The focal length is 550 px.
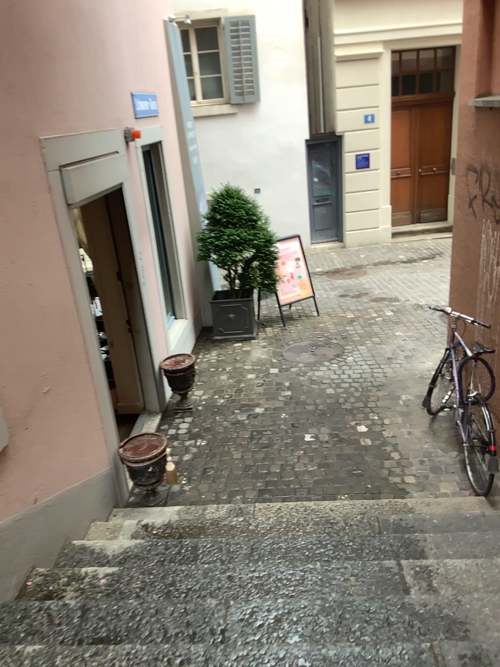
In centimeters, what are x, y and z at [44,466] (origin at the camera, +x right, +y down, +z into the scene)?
(-106, 73, 287)

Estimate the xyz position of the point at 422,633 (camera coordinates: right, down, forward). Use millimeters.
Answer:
(600, 1064, 1915)

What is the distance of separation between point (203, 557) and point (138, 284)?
106 inches

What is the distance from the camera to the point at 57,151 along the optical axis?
322 centimetres

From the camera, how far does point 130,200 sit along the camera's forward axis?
4.68 metres

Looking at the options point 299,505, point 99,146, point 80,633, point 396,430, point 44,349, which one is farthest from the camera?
point 396,430

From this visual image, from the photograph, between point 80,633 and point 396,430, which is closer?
point 80,633

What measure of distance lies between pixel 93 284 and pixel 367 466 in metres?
2.76

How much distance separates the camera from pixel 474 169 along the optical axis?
4.33 metres

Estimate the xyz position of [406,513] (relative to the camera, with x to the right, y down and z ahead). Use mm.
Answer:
(955, 1134, 3348)

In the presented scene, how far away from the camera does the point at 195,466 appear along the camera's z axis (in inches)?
174

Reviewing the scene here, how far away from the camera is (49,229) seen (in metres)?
3.08

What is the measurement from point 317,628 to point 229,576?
624 millimetres

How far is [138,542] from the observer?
3.02 m

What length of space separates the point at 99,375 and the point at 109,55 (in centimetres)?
255

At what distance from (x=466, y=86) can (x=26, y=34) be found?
317 cm

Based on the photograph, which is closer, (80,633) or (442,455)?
(80,633)

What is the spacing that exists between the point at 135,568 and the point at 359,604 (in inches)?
42.9

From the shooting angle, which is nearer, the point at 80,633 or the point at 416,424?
the point at 80,633

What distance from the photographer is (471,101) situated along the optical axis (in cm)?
422

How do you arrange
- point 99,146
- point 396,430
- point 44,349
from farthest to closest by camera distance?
point 396,430 → point 99,146 → point 44,349

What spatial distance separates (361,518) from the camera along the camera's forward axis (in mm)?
3277

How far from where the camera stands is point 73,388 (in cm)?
328
